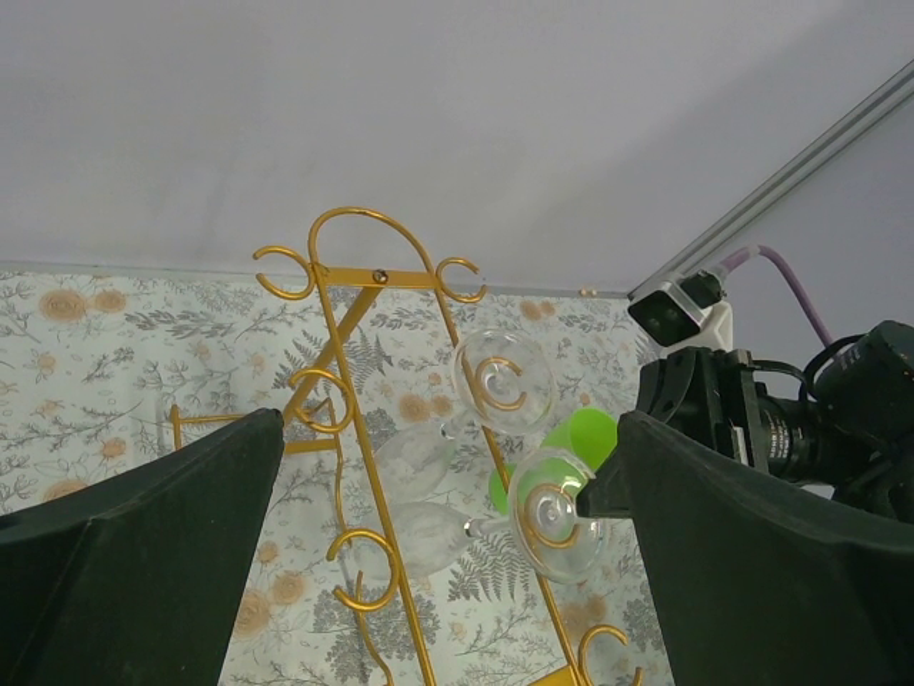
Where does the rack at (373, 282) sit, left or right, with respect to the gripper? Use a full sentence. From the hand's current position, the rack at (373, 282) is to the left.
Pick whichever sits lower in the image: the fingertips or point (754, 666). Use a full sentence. Point (754, 666) is lower in the image.
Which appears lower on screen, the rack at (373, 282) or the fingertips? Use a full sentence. In the 2D image, the fingertips appear lower than the rack at (373, 282).
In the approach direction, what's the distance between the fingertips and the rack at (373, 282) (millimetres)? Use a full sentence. Only counting the approach direction, the rack at (373, 282) is forward of the fingertip plane by 157 millimeters.
